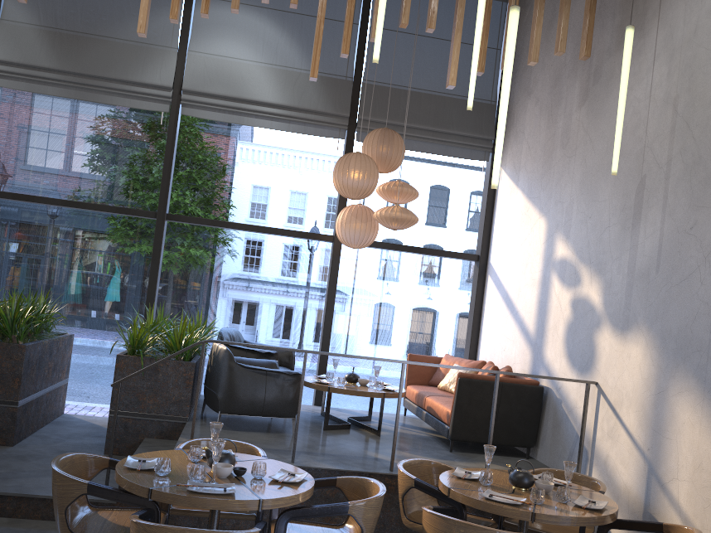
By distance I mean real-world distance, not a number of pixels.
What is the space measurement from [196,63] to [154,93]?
0.60m

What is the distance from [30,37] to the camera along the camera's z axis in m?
8.36

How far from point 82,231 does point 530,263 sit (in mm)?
20406

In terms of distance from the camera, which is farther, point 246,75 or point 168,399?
point 246,75

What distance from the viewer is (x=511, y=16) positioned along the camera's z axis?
13.4 ft

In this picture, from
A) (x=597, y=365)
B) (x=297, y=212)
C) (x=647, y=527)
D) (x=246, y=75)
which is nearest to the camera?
(x=647, y=527)

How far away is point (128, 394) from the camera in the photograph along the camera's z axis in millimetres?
6614

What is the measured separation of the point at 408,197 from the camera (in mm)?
7856

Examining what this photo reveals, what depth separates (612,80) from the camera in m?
6.32

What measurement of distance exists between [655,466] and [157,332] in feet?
15.6

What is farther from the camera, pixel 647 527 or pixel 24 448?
pixel 24 448

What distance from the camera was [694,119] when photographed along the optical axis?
16.5ft

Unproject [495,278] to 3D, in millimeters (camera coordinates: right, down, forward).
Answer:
(1651, 148, 8671)

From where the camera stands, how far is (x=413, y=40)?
9.03m

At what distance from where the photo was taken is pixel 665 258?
16.9 feet

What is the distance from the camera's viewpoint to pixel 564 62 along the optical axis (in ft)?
24.4

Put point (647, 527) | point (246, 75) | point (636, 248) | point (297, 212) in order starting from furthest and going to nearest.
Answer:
point (297, 212) → point (246, 75) → point (636, 248) → point (647, 527)

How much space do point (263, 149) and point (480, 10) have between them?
69.1 feet

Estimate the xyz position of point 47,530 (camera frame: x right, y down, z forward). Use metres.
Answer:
(-2.10, 1.80, 4.98)

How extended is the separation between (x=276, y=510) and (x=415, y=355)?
14.9 ft

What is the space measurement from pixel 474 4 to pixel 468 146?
5.80 ft

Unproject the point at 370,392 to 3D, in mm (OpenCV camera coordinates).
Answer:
(140, 1212, 7036)

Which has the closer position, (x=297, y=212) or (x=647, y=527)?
(x=647, y=527)
